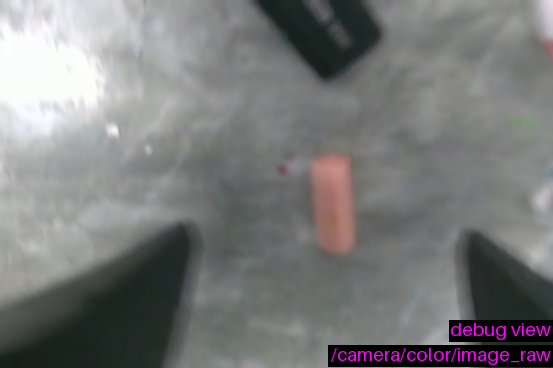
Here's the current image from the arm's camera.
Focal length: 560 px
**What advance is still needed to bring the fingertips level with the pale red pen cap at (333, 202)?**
24 mm

